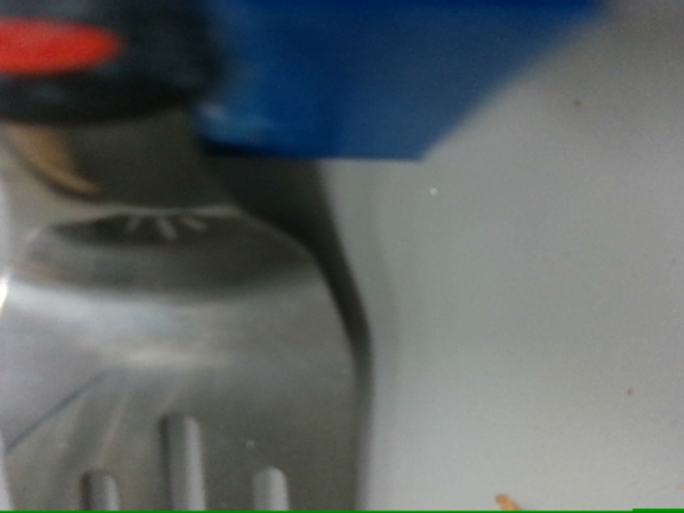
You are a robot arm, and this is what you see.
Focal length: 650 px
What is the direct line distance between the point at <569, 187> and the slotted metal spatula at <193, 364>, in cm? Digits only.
4.8
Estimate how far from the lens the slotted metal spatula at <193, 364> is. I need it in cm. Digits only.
7.6
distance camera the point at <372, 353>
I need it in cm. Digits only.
8.0
